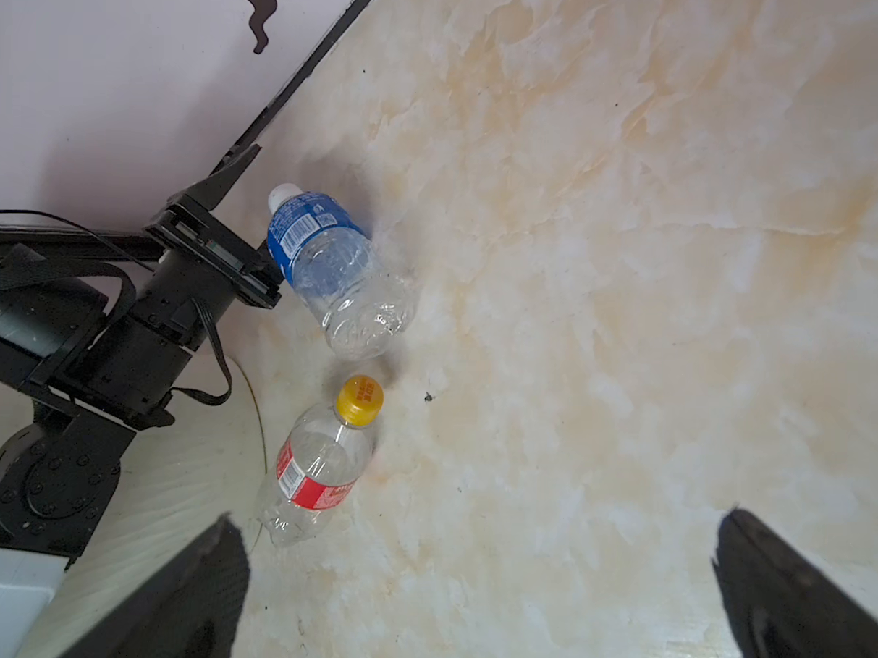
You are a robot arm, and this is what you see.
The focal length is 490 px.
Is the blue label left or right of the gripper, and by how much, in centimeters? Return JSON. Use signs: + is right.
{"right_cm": -11.8}
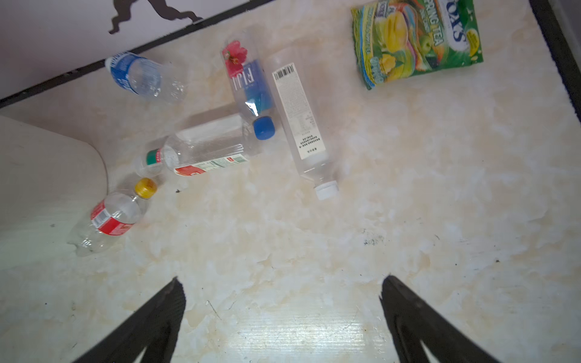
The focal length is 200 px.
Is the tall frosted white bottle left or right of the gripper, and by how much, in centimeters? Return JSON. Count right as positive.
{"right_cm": 3.1}
